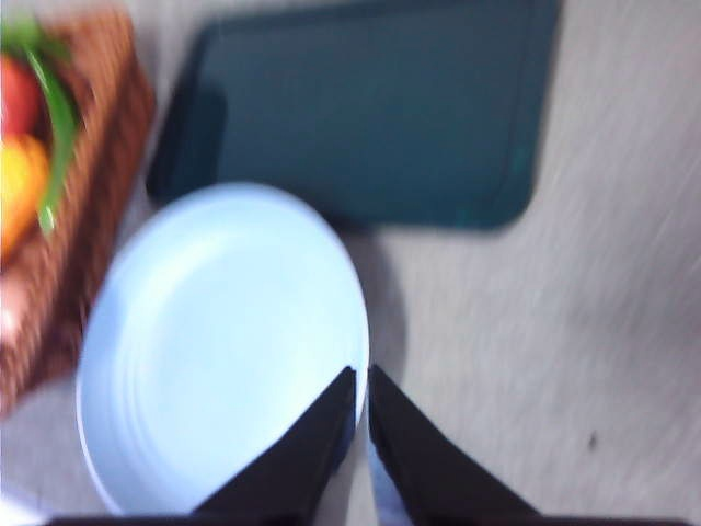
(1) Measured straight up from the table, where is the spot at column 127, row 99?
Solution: Its height is 32 millimeters.
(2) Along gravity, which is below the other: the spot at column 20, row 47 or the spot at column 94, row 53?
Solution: It's the spot at column 94, row 53.
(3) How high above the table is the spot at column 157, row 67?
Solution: It's 0 millimeters up.
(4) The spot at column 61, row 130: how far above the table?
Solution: It's 50 millimeters up.
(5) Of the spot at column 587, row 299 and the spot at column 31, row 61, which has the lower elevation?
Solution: The spot at column 587, row 299 is lower.
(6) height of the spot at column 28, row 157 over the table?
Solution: Its height is 55 millimeters.
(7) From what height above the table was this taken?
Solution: It's 239 millimeters up.
